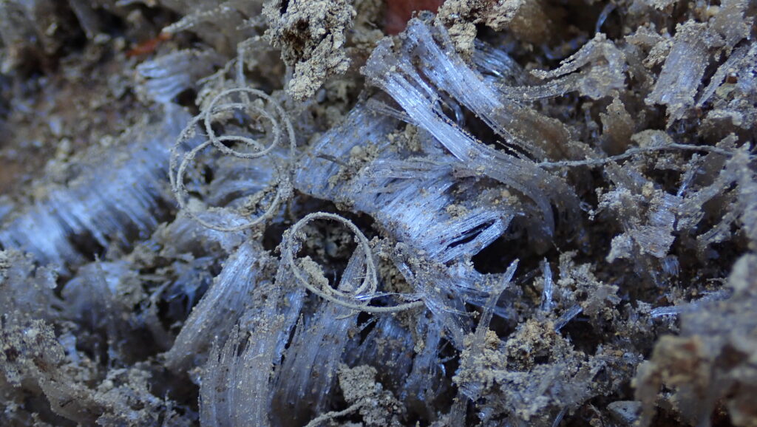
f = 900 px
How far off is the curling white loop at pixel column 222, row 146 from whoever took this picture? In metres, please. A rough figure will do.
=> 0.17
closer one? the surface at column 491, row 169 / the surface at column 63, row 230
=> surface at column 491, row 169
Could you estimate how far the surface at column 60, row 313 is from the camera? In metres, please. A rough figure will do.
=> 0.18
